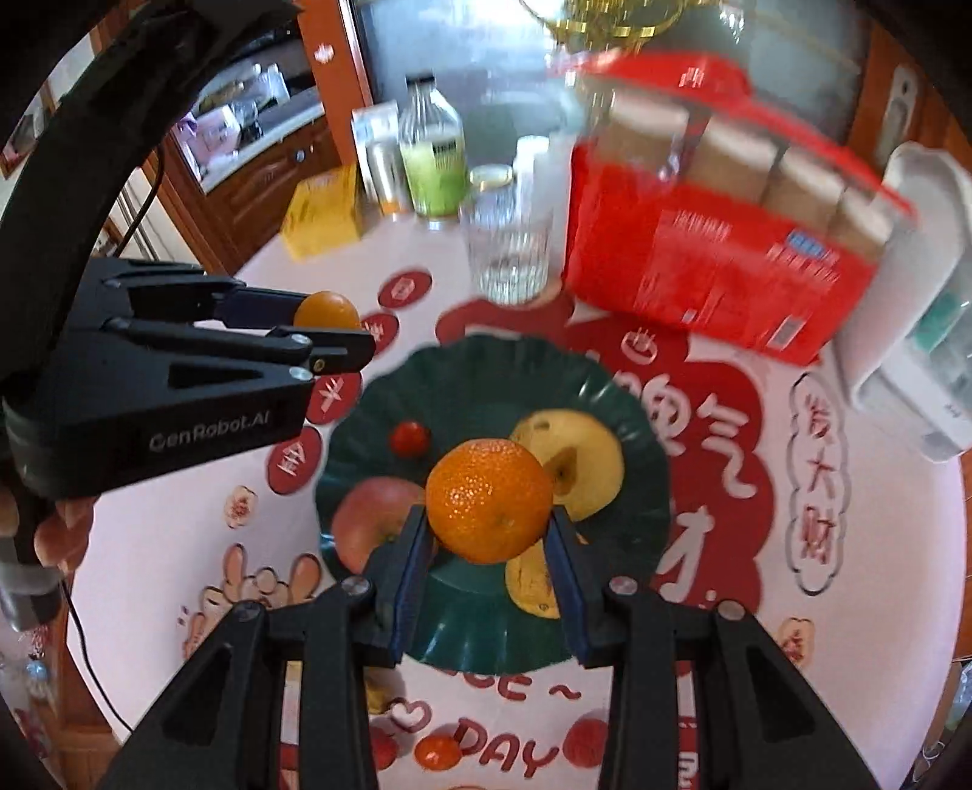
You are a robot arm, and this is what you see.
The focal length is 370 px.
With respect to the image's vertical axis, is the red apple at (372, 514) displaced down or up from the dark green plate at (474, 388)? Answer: Down
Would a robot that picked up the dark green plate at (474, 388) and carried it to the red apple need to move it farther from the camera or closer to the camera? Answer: Closer
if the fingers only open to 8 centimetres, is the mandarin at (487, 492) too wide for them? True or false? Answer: False
